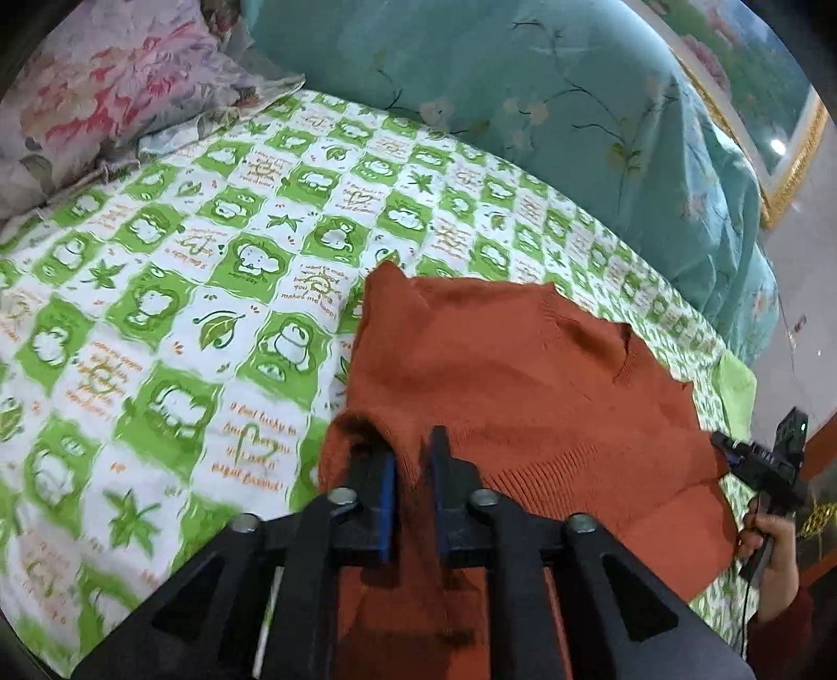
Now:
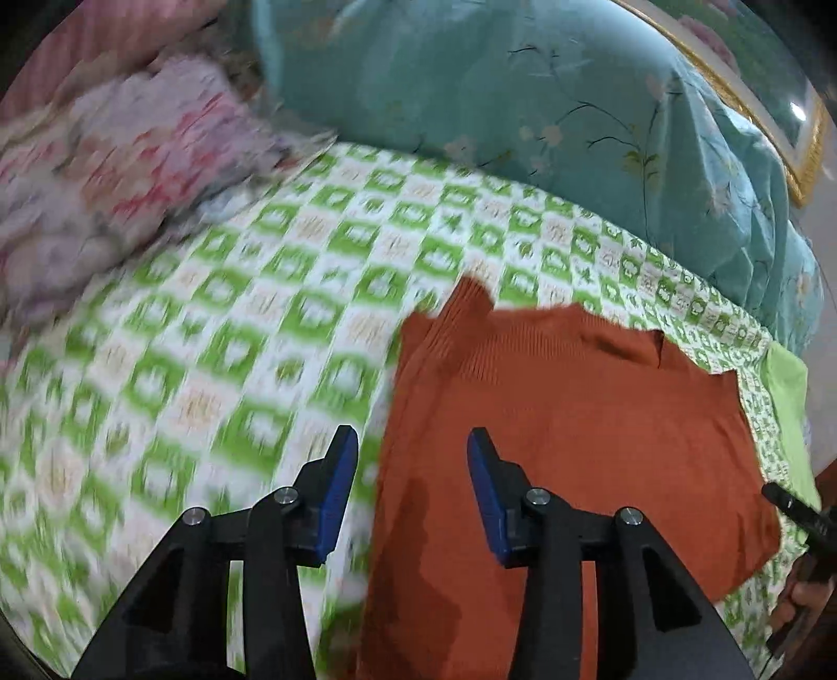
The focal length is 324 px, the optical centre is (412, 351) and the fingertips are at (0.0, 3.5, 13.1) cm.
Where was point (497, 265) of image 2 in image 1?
[468, 233]
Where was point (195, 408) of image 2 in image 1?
[97, 375]
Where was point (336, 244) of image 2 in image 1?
[289, 188]
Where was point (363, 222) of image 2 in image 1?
[323, 168]
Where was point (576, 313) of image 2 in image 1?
[548, 295]
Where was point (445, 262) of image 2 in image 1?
[412, 222]
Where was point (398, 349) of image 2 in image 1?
[355, 314]
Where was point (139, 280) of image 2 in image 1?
[61, 216]
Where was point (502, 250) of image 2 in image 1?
[473, 218]
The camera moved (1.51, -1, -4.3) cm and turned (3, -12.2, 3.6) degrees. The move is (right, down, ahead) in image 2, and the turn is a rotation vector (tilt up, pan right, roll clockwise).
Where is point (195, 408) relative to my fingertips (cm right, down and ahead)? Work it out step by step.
In image 1: (97, 375)
Lens distortion: too large to triangulate
Depth: about 15.9 cm
Right of the camera: about -12.9 cm
Down from the camera: about 3.3 cm
Offset = (right, down, depth) - fingertips = (-12.9, 3.3, 15.9) - (0.0, 3.5, 13.1) = (-12.9, -0.2, 2.8) cm
Between the fingers? no
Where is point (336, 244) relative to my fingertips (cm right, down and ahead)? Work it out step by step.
In image 1: (289, 188)
Lens distortion: too large to triangulate
Depth: about 26.8 cm
Right of the camera: about -6.6 cm
Down from the camera: about -9.4 cm
Offset = (right, down, depth) - fingertips = (-6.6, -9.4, 26.8) - (0.0, 3.5, 13.1) = (-6.6, -12.9, 13.7) cm
Between the fingers? no
